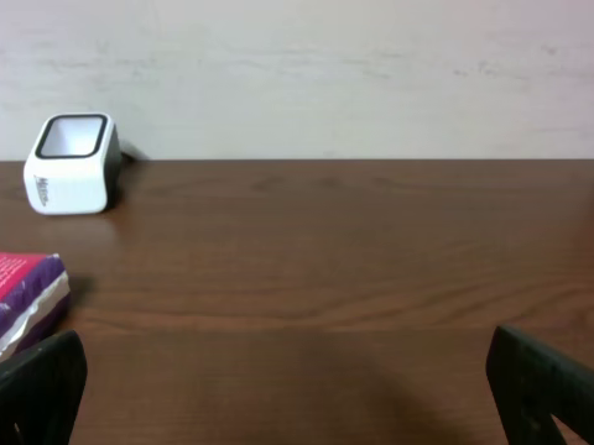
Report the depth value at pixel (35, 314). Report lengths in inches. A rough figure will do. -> 11in
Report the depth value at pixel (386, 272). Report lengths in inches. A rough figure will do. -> 15in
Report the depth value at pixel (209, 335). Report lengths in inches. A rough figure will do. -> 12in
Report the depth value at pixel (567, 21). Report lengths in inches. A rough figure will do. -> 21in
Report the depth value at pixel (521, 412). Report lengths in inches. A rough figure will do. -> 3in
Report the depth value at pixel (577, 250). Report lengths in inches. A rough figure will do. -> 17in
